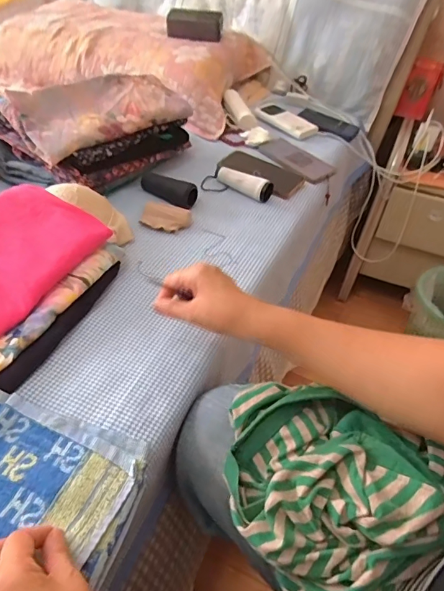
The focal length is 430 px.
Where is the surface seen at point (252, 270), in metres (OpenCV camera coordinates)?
(0.046, -0.039, 0.671)

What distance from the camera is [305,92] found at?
112.4 cm

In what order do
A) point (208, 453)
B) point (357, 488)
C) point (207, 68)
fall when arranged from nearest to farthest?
point (357, 488) < point (208, 453) < point (207, 68)

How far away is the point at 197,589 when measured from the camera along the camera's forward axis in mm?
738

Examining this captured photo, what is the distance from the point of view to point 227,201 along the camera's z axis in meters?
0.80

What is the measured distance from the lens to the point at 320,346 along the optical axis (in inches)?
16.83

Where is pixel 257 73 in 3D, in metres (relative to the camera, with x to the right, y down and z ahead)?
(0.090, -0.578, 1.154)

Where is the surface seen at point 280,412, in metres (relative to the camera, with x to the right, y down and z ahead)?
(0.061, 0.123, 0.445)

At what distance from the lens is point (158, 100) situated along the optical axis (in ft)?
2.62

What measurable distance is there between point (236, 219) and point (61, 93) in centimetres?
37.0

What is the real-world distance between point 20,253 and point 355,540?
1.591 feet

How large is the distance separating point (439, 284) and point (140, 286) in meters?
0.89

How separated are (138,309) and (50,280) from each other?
0.12 metres

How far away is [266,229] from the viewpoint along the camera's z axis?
2.463 ft

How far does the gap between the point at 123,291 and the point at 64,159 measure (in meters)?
0.25

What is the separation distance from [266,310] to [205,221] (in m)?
0.33

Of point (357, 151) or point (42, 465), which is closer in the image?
point (42, 465)

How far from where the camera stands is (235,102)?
1.03m

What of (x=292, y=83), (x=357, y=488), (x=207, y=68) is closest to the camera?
(x=357, y=488)

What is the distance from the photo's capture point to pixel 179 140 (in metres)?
0.84

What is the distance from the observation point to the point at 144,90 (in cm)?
80.8

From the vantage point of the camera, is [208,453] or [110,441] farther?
[208,453]

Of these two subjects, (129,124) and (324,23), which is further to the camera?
(324,23)
